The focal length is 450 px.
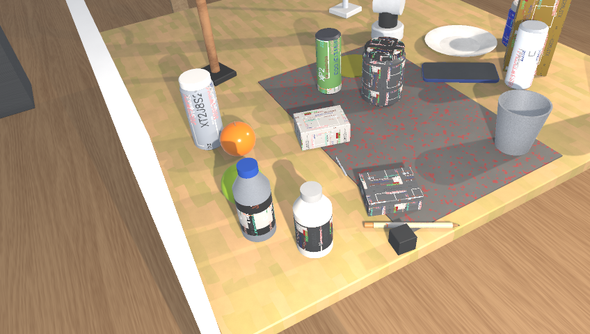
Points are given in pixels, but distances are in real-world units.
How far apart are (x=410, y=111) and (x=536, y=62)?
27.3cm

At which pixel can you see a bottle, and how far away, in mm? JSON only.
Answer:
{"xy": [254, 202], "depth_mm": 645}

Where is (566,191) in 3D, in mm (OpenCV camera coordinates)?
(1088, 99, 1814)

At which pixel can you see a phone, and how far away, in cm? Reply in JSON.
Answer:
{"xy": [460, 72], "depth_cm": 100.8}

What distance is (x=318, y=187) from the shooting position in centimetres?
61.6

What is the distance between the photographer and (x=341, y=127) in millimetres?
841

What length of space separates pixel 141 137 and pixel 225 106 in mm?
669

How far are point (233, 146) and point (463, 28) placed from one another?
2.341ft

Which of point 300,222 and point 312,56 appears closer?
point 300,222

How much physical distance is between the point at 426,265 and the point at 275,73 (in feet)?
3.037

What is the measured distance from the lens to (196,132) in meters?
0.853

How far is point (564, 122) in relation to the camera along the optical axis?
0.868m

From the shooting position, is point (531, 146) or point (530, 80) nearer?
point (531, 146)

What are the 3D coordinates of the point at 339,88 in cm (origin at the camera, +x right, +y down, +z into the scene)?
(9.8, -17.3, 99.2)

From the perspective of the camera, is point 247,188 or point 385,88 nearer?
point 247,188

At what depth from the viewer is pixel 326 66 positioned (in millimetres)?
945

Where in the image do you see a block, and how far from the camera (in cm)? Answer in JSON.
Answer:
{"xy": [402, 239], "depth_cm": 65.0}

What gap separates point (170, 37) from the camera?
50.43 inches

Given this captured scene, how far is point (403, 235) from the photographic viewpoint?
655 millimetres

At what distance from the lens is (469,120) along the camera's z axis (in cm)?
88.8
